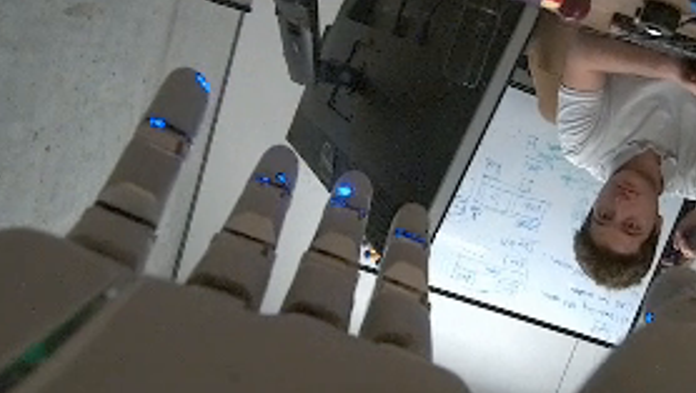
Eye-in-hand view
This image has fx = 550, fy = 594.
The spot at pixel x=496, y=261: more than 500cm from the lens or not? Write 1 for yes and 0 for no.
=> 0
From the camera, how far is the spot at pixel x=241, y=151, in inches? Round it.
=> Around 86in.
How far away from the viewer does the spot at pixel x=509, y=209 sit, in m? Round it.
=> Around 1.94m.
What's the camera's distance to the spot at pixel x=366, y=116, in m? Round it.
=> Around 0.86m.
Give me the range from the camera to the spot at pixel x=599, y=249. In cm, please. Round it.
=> Around 129cm.
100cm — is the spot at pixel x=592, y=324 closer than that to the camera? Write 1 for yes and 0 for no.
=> 0
